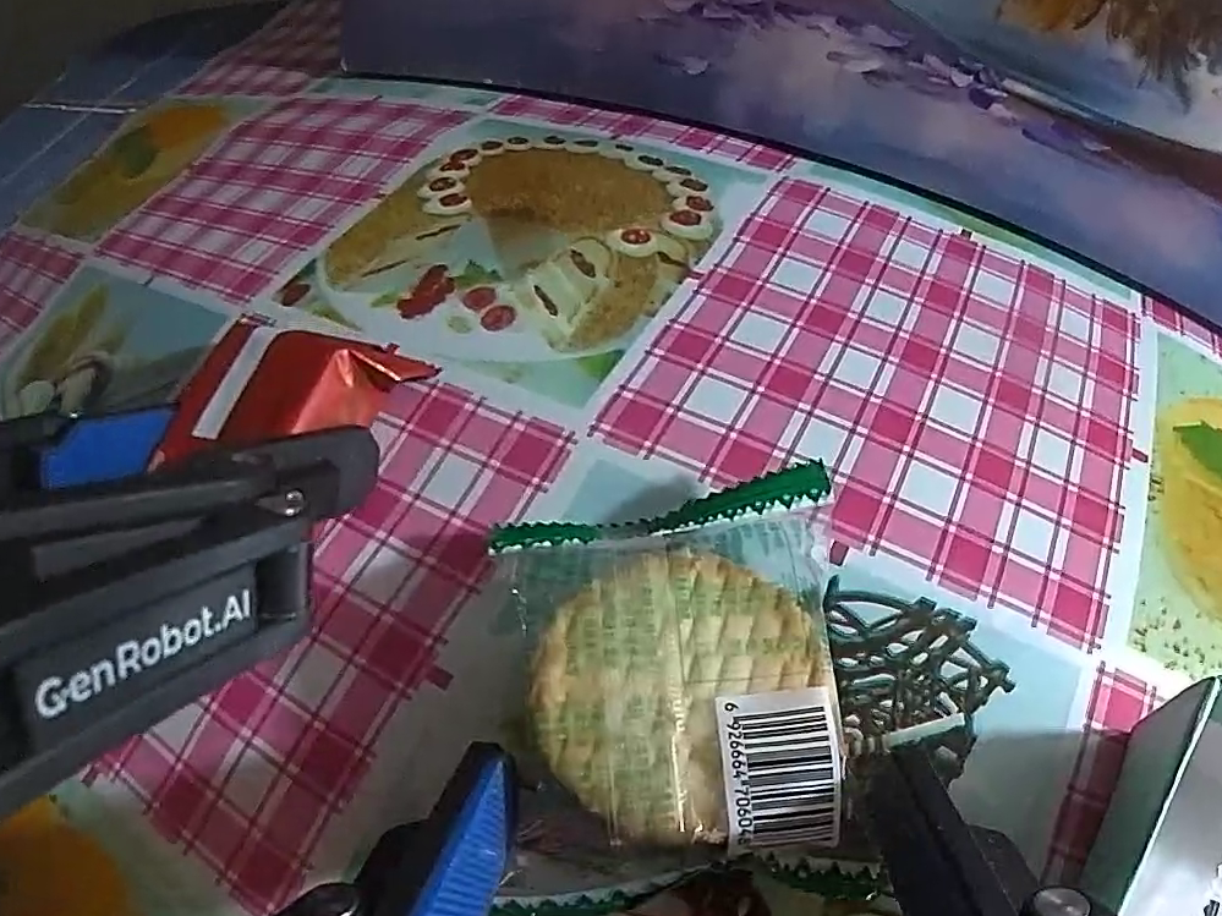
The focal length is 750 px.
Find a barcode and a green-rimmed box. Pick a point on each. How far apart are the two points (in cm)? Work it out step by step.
Barcode: at (779, 736), depth ~ 11.2 cm
Green-rimmed box: at (1221, 742), depth ~ 11.4 cm
Gap across the image ~ 8.8 cm
Depth gap = 11.4 - 11.2 = 0.2 cm
Straight-line distance = sqrt(gap across the image**2 + depth gap**2) = sqrt(8.8**2 + 0.2**2) = 8.8 cm
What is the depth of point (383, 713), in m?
0.139
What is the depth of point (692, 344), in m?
0.185
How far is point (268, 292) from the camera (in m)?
0.199
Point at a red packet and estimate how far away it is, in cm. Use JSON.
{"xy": [262, 383], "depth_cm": 14.6}
